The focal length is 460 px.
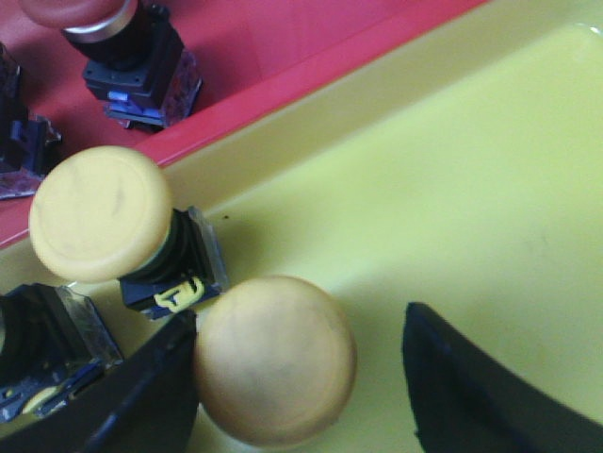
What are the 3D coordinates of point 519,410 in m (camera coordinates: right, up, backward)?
(0.033, -0.029, -0.070)

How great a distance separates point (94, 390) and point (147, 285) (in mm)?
76

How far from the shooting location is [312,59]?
18.8cm

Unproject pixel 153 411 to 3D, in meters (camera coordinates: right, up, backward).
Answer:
(-0.025, -0.034, -0.081)

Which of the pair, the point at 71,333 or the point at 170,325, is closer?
the point at 170,325

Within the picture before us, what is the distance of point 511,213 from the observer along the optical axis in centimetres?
19.1

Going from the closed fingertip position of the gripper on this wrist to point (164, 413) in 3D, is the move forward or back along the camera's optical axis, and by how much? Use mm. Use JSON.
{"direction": "back", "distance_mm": 30}

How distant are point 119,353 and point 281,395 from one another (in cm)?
10.4

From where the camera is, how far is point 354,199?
0.653 feet

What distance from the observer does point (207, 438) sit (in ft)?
0.56

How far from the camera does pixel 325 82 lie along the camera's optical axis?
18.4 cm

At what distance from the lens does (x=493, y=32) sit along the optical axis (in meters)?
0.20

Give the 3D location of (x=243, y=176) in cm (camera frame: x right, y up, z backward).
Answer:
(-2.4, 1.7, -19.9)

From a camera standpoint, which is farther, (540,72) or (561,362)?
(540,72)

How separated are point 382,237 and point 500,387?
4.61 inches

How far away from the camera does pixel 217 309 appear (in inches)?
4.54

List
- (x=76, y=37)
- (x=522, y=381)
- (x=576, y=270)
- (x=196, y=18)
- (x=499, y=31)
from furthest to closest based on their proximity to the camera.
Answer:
(x=196, y=18), (x=499, y=31), (x=576, y=270), (x=76, y=37), (x=522, y=381)

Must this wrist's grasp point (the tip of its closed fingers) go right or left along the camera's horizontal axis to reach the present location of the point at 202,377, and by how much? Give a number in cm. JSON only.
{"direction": "left", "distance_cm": 2.5}

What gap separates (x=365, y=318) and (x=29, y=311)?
0.12 metres

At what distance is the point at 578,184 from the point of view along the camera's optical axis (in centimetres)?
19.2

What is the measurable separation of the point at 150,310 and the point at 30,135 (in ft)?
0.30

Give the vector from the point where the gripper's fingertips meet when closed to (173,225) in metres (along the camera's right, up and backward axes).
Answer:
(-0.041, 0.029, -0.024)

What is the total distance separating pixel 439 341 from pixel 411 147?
0.417 feet

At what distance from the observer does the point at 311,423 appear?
102mm

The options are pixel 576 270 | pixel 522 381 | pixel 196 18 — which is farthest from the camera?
pixel 196 18

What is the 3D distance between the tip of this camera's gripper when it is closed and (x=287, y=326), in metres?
0.01

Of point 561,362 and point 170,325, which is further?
point 561,362
